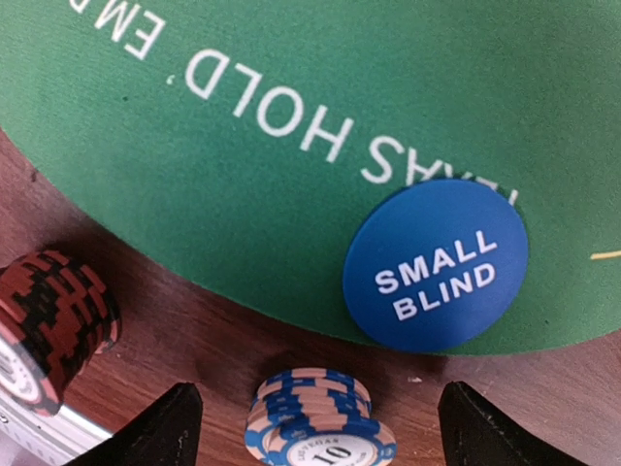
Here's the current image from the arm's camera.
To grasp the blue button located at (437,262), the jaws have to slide right.
